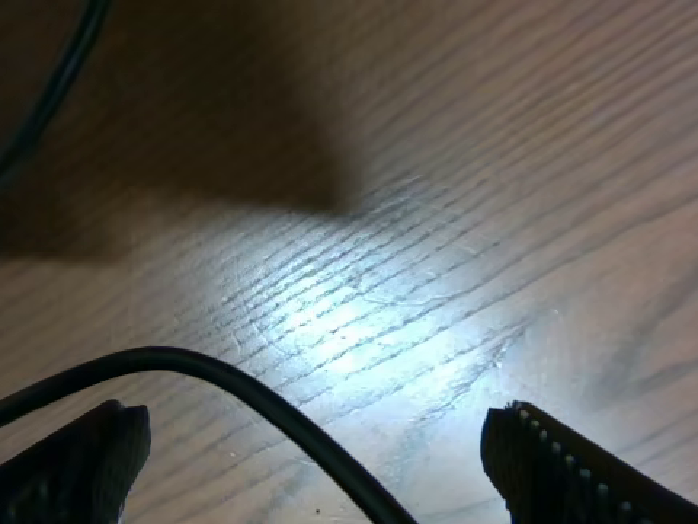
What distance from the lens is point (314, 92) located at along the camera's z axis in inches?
4.75

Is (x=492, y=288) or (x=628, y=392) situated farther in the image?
(x=628, y=392)

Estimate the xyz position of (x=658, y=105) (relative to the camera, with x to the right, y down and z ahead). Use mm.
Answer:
(89, -45, 142)

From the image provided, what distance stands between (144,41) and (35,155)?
3.9 centimetres

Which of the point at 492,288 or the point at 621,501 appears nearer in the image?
the point at 621,501

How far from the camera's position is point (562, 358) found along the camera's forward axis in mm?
168

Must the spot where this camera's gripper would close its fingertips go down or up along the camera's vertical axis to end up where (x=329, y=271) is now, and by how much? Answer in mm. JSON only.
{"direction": "up", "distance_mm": 31}

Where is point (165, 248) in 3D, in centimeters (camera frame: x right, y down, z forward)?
(-5.1, -0.4, 12.6)

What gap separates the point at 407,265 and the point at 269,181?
0.158ft

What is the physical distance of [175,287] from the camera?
131 mm

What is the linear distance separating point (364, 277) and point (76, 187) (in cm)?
8.2

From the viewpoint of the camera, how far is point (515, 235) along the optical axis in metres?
0.147

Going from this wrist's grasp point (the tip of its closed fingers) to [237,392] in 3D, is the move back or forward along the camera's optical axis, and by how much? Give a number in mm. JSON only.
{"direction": "forward", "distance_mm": 52}

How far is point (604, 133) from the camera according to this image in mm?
141

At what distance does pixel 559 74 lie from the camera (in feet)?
0.434

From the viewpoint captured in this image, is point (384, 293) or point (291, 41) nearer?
point (291, 41)

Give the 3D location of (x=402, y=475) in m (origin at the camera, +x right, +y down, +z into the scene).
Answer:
(0.019, 0.077, 0.173)

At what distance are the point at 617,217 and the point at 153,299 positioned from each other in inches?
5.62

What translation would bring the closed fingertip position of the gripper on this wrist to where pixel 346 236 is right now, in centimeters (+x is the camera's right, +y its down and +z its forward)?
(0.7, -4.1, 4.1)

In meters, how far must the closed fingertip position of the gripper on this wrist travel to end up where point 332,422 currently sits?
0.067

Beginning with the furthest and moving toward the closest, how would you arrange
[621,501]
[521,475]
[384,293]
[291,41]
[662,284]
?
[662,284], [384,293], [291,41], [521,475], [621,501]

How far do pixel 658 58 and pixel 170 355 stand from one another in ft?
0.534

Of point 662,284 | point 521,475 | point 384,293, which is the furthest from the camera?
point 662,284

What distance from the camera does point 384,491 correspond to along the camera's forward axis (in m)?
0.170

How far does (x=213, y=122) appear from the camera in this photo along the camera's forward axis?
11.8cm

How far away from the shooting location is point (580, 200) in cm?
14.7
